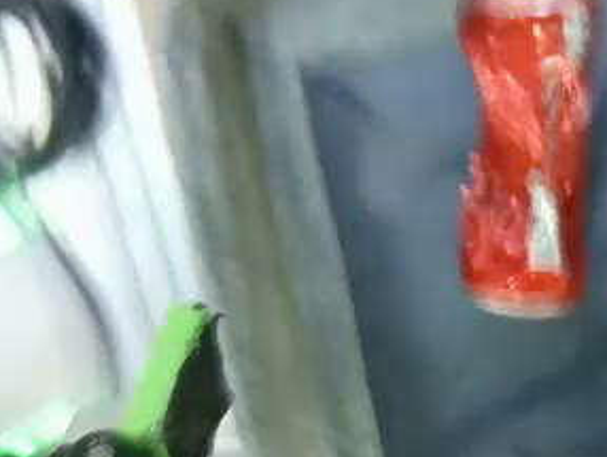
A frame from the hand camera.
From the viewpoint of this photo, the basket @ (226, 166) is 30.0 centimeters away.
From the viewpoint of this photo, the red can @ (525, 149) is 28.1 centimeters away.
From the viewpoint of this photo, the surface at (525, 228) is 28.7 centimeters away.
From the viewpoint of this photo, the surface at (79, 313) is 54.3 centimeters away.
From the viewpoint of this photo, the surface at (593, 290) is 32.6 centimeters away.
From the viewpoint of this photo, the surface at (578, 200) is 29.0 centimeters away.
